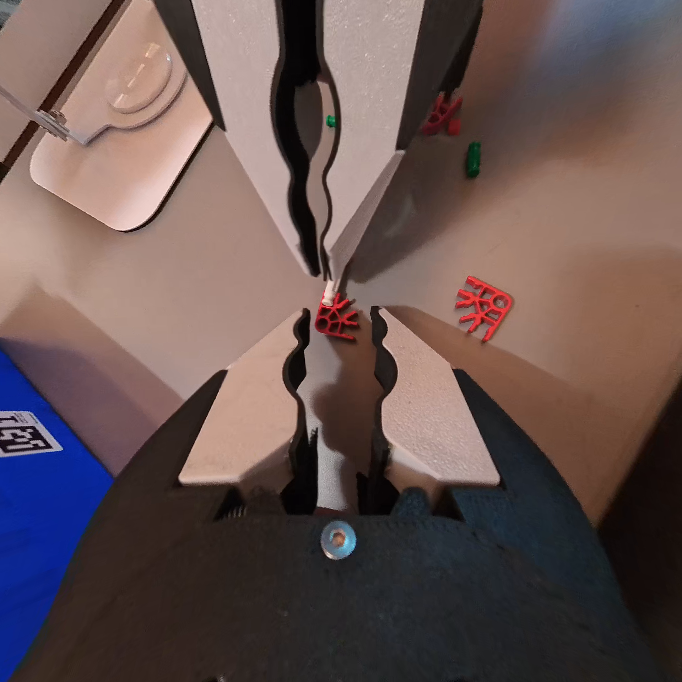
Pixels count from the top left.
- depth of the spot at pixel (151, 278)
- Roughly 19.9 centimetres
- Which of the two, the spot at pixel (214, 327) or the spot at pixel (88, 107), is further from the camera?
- The spot at pixel (88, 107)
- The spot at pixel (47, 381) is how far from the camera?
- Roughly 20.4 centimetres
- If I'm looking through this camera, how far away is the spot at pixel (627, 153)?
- Roughly 13.8 centimetres
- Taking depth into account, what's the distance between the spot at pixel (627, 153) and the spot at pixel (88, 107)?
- Roughly 38.4 centimetres
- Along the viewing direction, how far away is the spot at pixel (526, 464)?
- Roughly 6.5 centimetres
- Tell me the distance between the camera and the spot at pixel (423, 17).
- Roughly 6.8 centimetres
